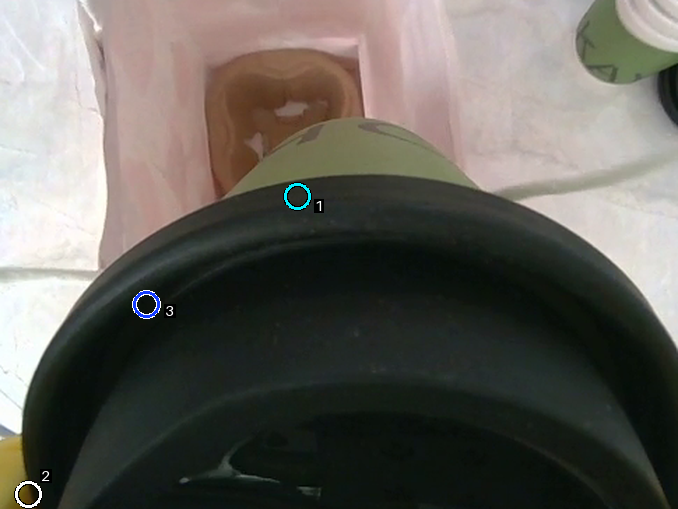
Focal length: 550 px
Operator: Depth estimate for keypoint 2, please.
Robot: 72 mm
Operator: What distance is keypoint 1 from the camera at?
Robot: 56 mm
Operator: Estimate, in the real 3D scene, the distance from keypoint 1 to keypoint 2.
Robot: 54 mm
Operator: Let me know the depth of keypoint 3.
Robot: 63 mm
